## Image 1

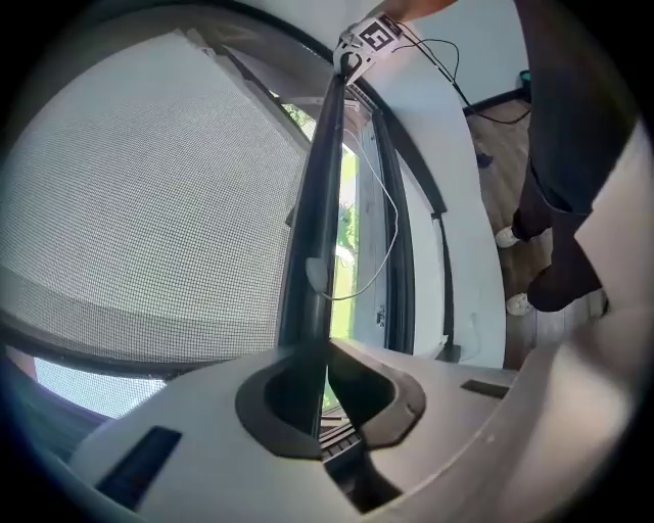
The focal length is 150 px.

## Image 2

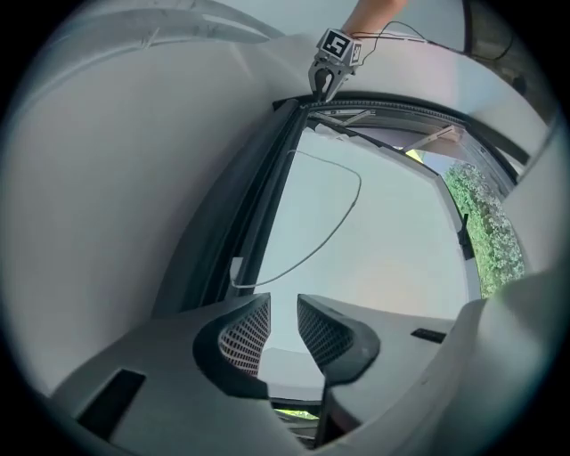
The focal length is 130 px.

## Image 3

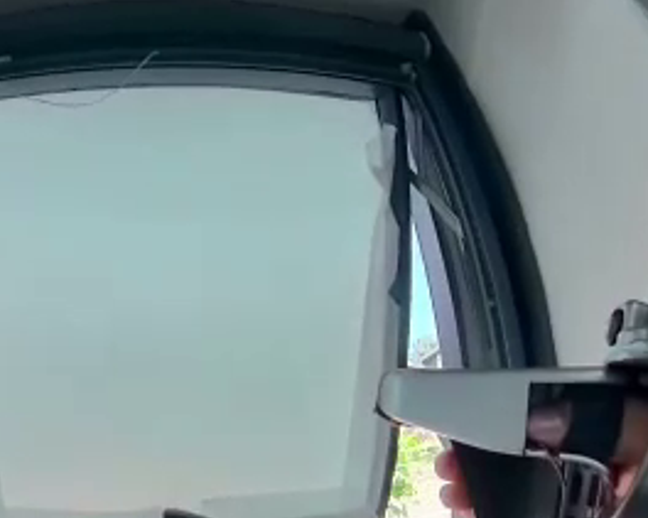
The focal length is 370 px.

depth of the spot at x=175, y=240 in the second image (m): 0.192
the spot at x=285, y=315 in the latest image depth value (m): 0.597
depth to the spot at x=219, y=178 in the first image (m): 0.287
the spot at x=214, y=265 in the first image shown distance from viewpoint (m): 0.281
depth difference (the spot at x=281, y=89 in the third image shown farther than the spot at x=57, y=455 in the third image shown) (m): 0.211
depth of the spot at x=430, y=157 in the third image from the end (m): 0.577
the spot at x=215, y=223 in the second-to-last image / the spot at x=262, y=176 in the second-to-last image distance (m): 0.106
